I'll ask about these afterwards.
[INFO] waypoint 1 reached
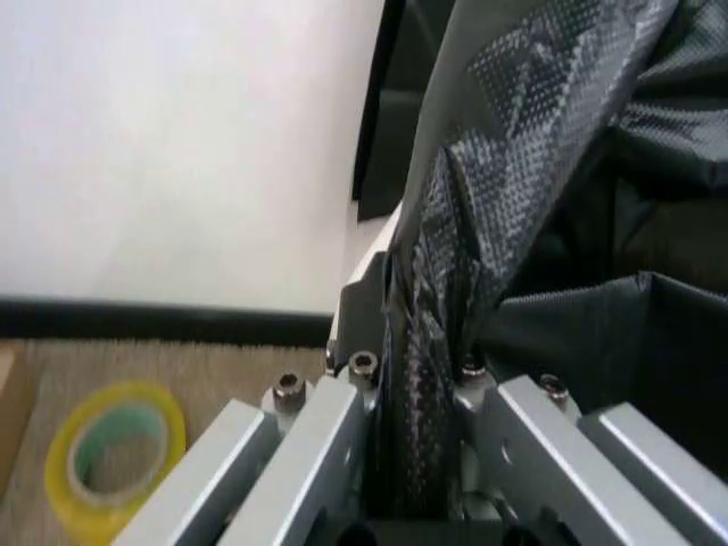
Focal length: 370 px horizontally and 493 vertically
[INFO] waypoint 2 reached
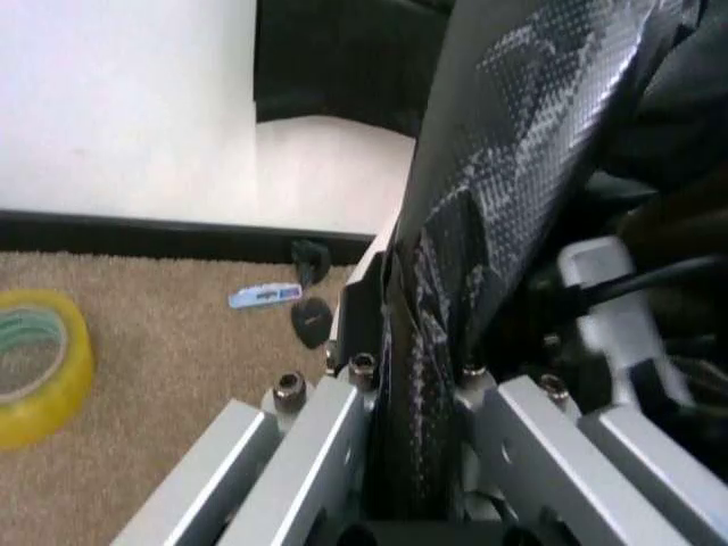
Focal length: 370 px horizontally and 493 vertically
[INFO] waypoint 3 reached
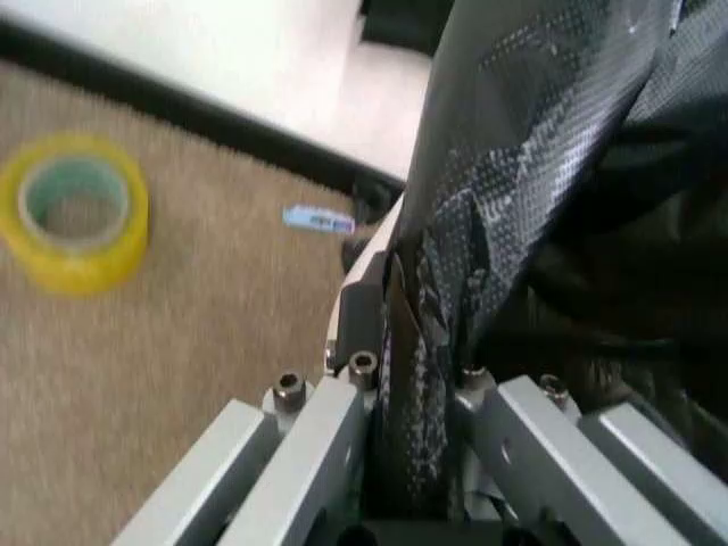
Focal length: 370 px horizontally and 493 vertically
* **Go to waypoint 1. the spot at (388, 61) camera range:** 34 cm
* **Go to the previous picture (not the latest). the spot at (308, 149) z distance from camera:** 50 cm
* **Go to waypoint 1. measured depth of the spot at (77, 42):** 31 cm
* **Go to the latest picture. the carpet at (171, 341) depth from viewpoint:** 39 cm
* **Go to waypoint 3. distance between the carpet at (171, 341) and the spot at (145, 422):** 7 cm
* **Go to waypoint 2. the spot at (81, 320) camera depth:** 41 cm
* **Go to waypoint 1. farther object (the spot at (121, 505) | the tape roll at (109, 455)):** the tape roll at (109, 455)
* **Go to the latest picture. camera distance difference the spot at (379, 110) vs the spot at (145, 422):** 13 cm
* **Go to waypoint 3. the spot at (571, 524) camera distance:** 6 cm
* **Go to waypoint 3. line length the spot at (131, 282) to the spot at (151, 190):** 9 cm
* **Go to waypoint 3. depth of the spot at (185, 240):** 44 cm
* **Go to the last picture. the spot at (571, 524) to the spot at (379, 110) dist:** 46 cm
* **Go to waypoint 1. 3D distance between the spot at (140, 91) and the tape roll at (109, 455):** 29 cm
